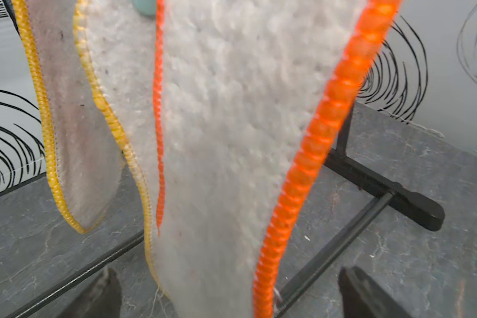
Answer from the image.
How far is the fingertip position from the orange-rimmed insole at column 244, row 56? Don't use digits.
Seven centimetres.
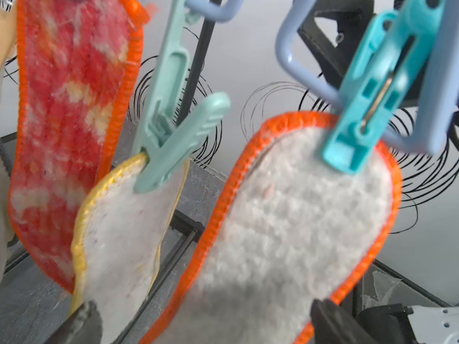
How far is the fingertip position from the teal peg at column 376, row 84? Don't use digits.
Nine centimetres.
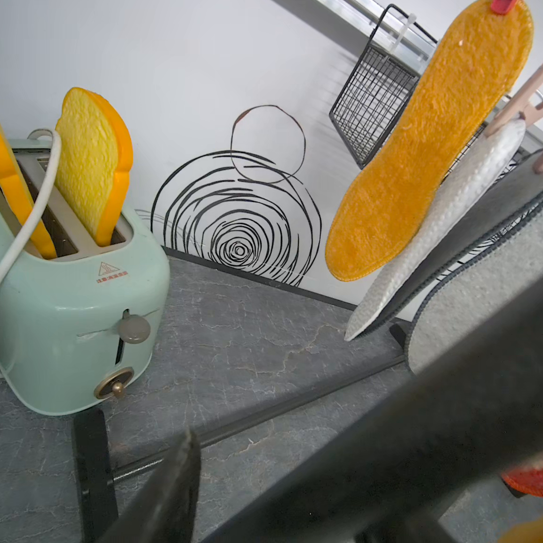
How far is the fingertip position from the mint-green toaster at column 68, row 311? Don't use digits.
Twenty centimetres.
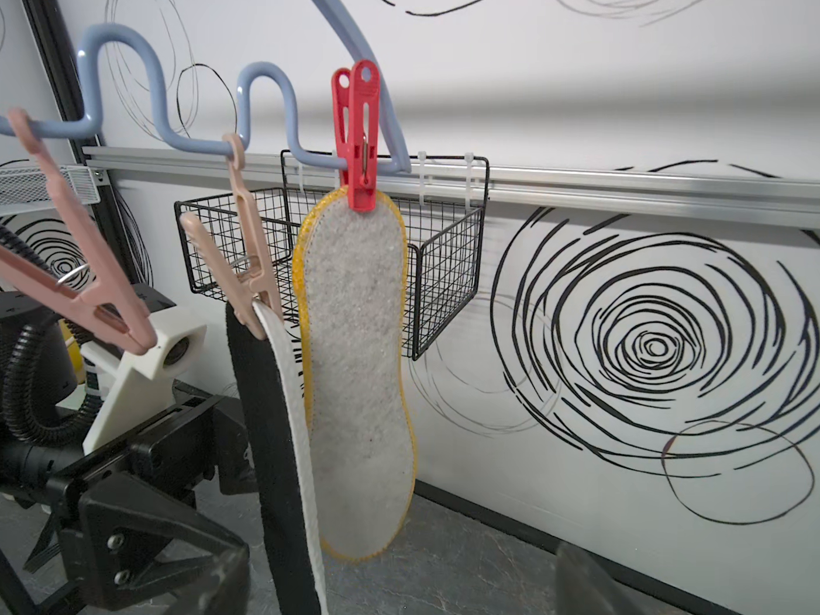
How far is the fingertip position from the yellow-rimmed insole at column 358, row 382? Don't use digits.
Eleven centimetres.
